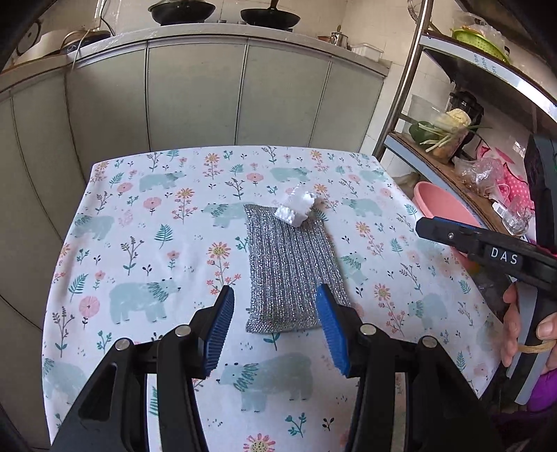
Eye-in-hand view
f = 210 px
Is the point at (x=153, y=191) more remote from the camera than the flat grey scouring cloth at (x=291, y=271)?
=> Yes.
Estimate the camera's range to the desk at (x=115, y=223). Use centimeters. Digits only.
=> 18.5
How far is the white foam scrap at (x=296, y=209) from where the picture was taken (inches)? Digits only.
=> 8.7
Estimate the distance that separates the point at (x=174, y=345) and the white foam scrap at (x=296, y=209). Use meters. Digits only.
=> 0.180
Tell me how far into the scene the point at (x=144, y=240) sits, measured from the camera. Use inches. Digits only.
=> 7.1
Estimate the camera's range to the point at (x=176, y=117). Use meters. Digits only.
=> 0.717
